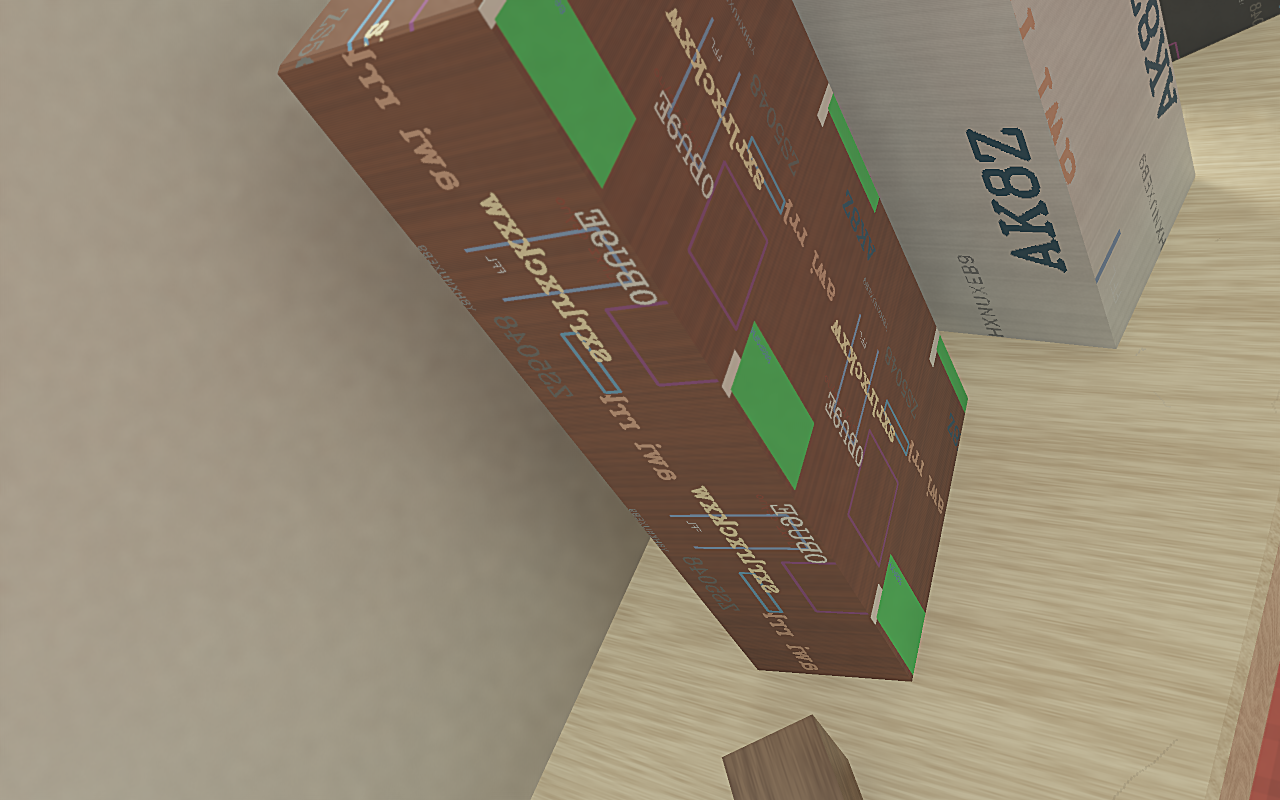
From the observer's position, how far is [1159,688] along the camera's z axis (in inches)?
9.48

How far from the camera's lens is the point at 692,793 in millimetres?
276

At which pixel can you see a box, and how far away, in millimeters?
(676, 286), 190 millimeters

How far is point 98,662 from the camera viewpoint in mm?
205

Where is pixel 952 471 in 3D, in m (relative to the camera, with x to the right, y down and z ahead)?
(0.080, 0.018, 0.299)

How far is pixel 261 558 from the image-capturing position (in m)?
0.23

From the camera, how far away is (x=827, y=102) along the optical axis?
246mm

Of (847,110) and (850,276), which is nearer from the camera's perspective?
(850,276)

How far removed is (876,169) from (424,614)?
155 millimetres

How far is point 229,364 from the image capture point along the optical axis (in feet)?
0.74

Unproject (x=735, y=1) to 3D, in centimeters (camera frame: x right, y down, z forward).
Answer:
(1.7, -7.3, 21.4)

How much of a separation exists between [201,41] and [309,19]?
0.087 feet

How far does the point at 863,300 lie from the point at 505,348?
87 millimetres

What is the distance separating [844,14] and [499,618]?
16.3 centimetres

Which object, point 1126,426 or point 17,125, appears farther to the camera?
point 1126,426

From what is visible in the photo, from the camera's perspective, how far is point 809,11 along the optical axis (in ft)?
0.87

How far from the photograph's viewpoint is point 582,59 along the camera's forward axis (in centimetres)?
17.2
